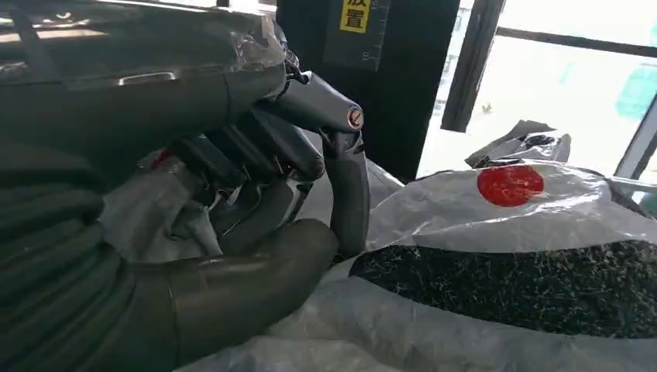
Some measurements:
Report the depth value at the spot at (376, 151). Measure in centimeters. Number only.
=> 33.4
